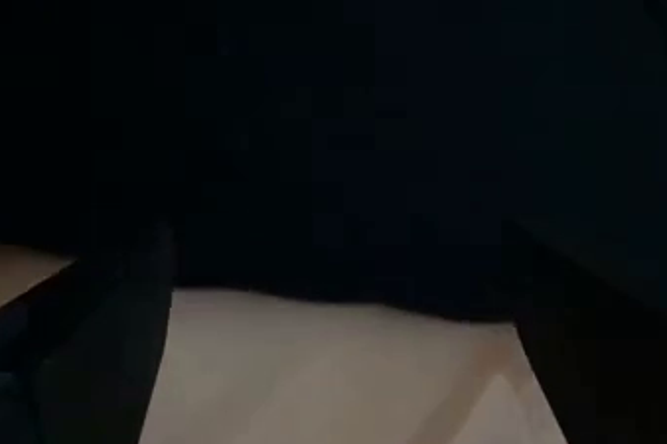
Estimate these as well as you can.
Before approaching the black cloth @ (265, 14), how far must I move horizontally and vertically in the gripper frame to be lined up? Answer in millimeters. left by 16 millimeters, up by 24 millimeters
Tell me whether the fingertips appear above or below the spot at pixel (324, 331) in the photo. above
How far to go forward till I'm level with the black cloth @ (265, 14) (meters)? about 0.087 meters
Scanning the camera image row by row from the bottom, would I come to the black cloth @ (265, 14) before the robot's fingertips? no
